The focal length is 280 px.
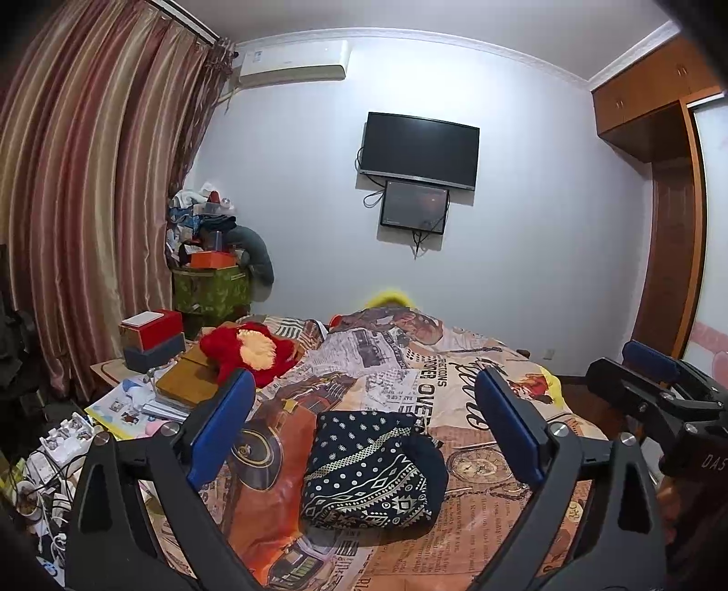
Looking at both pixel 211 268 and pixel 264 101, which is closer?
pixel 211 268

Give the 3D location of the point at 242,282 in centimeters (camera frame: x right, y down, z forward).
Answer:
(-81.7, -7.2, 173.6)

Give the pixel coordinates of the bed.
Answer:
(501, 537)

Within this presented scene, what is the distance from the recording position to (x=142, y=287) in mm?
1317

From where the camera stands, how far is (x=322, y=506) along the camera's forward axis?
0.282 metres

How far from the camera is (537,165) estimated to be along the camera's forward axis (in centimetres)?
150.5

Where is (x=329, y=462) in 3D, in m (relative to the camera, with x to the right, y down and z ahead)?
(-0.054, 0.252, 0.358)

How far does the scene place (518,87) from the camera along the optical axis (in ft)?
4.567

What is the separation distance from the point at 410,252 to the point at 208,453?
174.4 cm

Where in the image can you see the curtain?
(87, 204)

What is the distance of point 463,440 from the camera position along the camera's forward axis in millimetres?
491

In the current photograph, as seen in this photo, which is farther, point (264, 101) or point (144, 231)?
point (264, 101)

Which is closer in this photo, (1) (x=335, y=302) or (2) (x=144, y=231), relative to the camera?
(2) (x=144, y=231)

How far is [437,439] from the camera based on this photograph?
509 millimetres

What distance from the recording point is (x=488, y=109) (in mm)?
1473

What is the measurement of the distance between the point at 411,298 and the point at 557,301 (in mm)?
1089

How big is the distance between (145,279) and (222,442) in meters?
1.812

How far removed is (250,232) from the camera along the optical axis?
1.638 m

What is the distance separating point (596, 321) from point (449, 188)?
1575 millimetres
